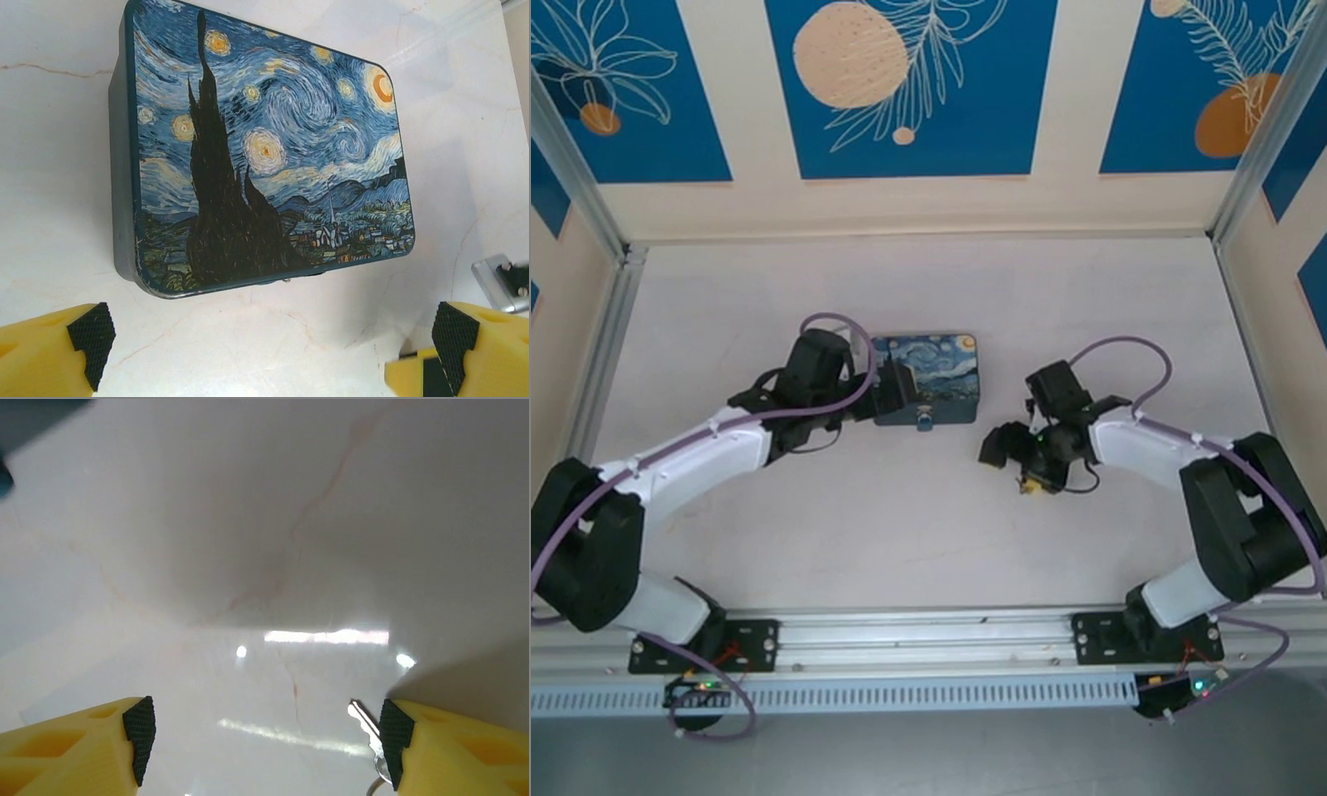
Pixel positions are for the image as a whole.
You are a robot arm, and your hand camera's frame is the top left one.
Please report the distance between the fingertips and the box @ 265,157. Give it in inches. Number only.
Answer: 3.3
